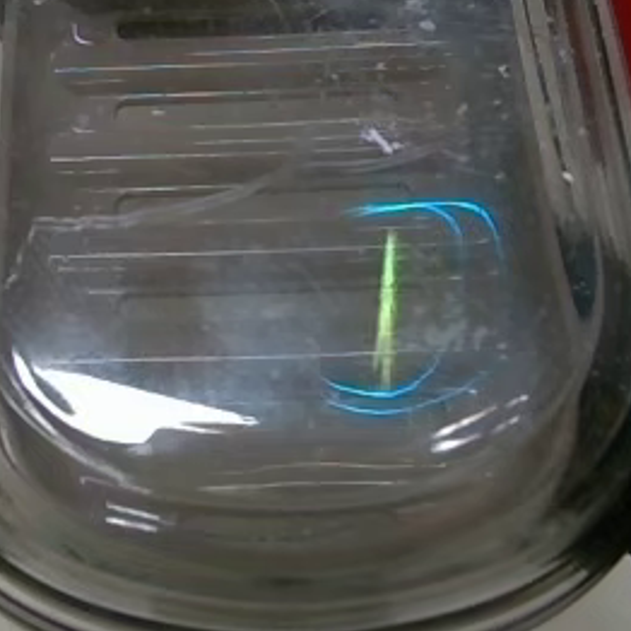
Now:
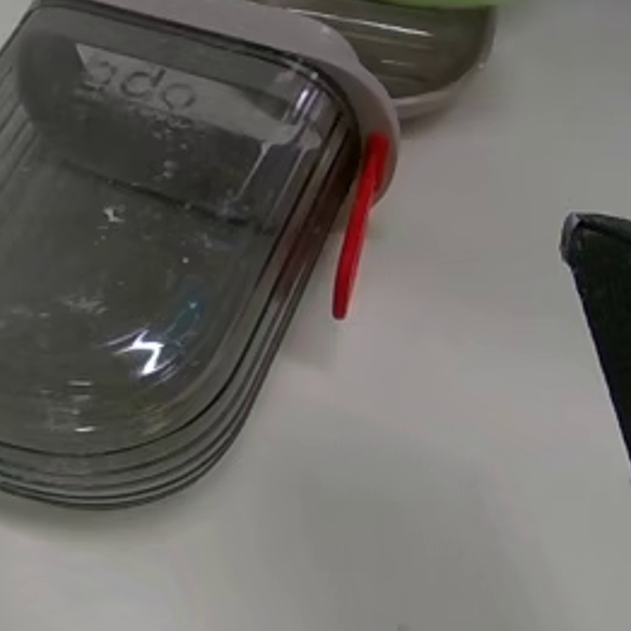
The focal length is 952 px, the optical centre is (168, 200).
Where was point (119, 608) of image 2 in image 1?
out of view
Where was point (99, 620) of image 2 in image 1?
out of view
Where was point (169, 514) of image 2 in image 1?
out of view
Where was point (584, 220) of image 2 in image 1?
on the gripper
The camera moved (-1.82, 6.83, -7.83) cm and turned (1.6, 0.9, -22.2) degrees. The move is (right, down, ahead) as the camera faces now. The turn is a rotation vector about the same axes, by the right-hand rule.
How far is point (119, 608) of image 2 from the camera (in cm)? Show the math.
Same point in image 1: out of view, so can't triangulate
Depth: about 13.6 cm
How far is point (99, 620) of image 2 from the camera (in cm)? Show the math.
Same point in image 1: out of view, so can't triangulate
Depth: about 13.4 cm
